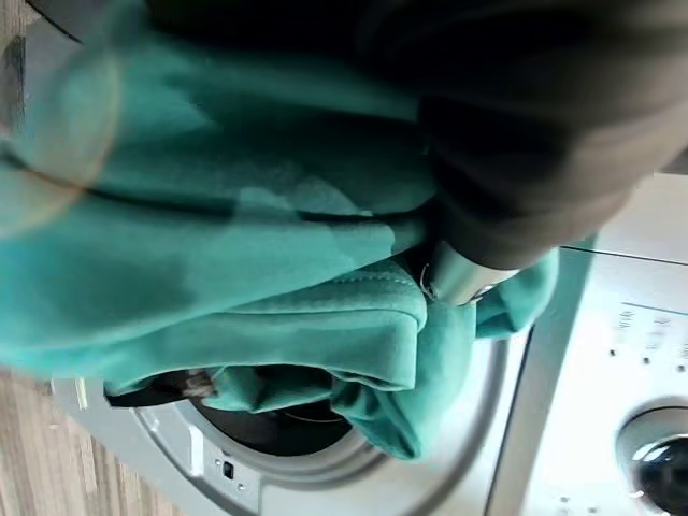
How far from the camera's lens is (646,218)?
175 mm

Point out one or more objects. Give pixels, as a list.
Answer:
- teal garment (248,247)

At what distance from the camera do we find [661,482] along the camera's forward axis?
0.185m

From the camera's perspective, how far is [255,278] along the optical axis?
0.091m

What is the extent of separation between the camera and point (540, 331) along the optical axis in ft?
0.667

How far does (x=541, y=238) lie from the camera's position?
7.1 cm

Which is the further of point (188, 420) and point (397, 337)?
point (188, 420)

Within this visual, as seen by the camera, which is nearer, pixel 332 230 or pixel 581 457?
pixel 332 230

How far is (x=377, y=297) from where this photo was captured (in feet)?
0.298

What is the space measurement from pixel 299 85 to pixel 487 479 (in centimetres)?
26.5

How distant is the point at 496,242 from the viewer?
0.075m

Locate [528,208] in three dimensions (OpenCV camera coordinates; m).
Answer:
(0.034, -0.014, 0.065)

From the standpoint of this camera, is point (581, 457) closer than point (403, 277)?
No

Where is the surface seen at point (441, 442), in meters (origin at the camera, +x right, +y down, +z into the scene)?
(0.065, 0.119, 0.246)

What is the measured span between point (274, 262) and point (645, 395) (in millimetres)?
221

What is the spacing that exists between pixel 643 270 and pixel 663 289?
14mm

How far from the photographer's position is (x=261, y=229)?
85 millimetres

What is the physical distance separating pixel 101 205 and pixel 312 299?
0.205 ft
